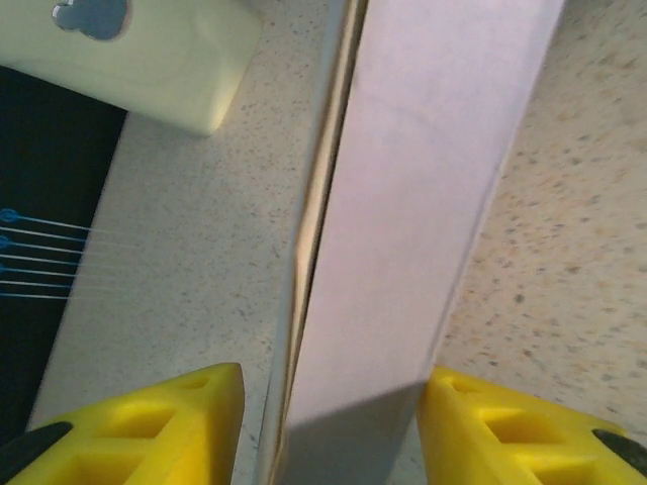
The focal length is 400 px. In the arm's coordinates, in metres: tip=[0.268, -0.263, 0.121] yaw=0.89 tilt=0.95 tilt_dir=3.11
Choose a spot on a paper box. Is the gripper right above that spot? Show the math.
Paper box: at (404, 232)
Going straight down, the gripper lands at: (328, 386)
Offset right in the picture ~ 0.029 m
Offset up in the picture ~ 0.030 m
Picture right, in the arm's axes = (cos(yaw), sin(yaw)) = (cos(0.89), sin(0.89)) = (0.629, 0.777)
Picture up, in the arm's axes = (-sin(yaw), cos(yaw)) = (-0.777, 0.629)
Move = offset right * picture right + offset up * picture up = 0.029 * (0.629, 0.777) + 0.030 * (-0.777, 0.629) = (-0.005, 0.041) m
Goal = tip + move = (0.268, -0.263) + (-0.005, 0.041) = (0.263, -0.222) m
Distance to move = sqrt((-0.005)**2 + 0.041**2) = 0.041 m
Lined up (within 0.02 m)? 0.041 >= 0.02, so no
